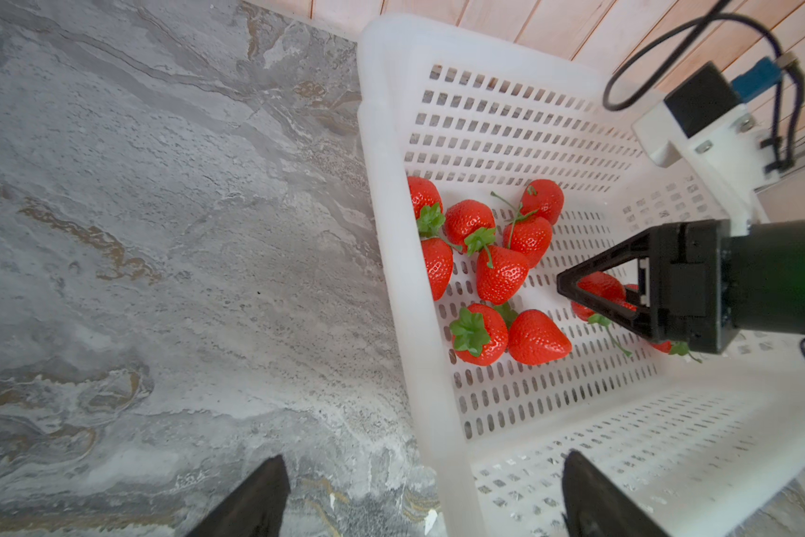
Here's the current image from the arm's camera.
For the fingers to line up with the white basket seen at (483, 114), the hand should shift 1.6 in to the right.
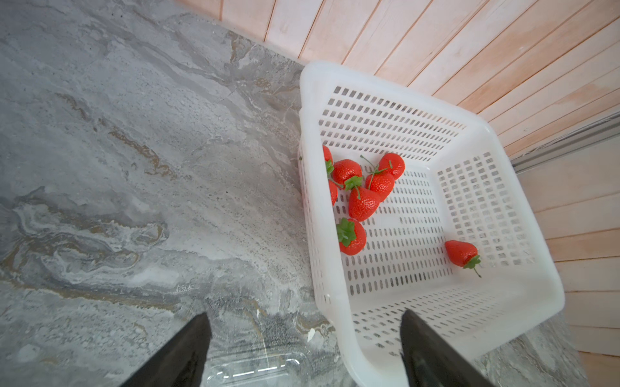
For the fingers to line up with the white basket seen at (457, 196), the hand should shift 10.0 in to the right.
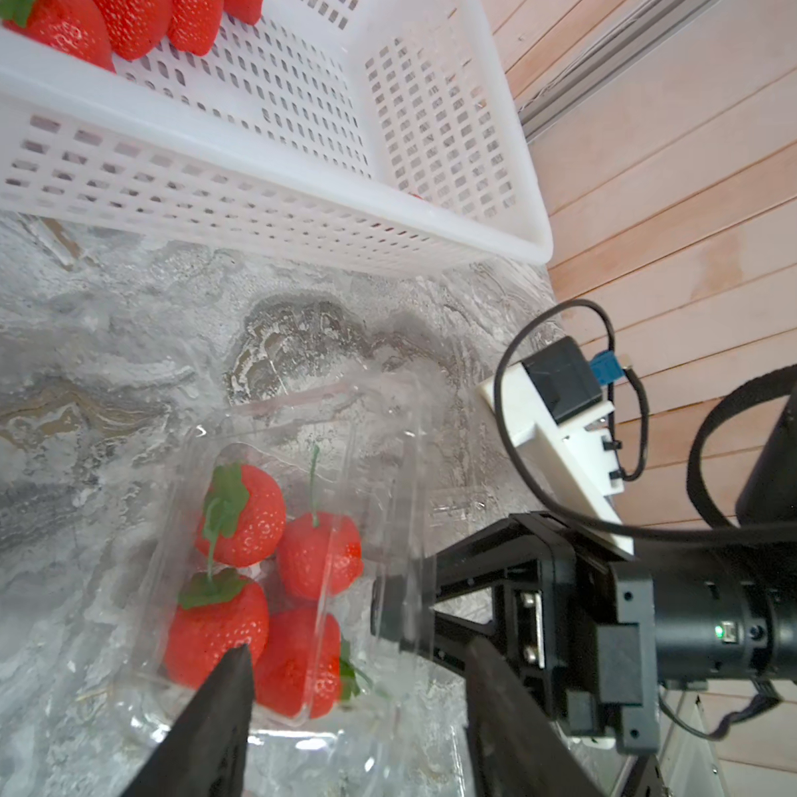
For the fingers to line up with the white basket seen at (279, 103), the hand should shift 2.1 in to the left.
